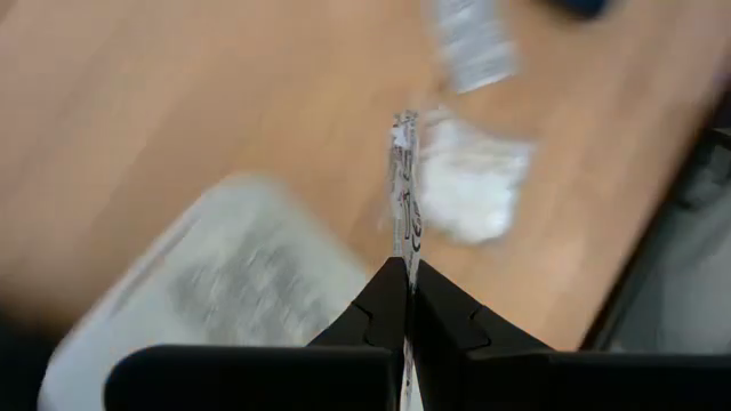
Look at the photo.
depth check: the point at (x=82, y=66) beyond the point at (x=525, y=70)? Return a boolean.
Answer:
False
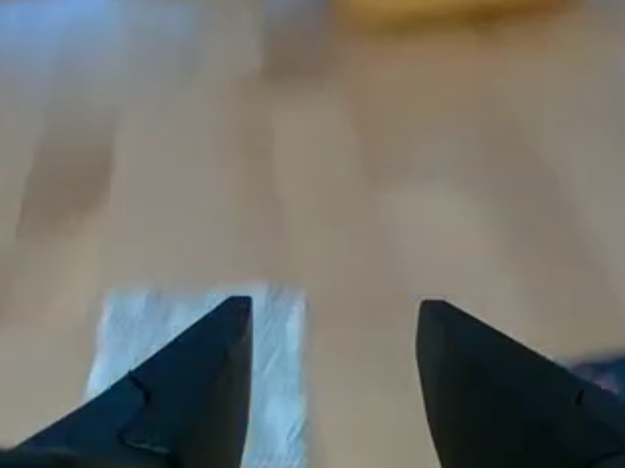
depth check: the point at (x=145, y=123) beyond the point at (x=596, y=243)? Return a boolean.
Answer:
True
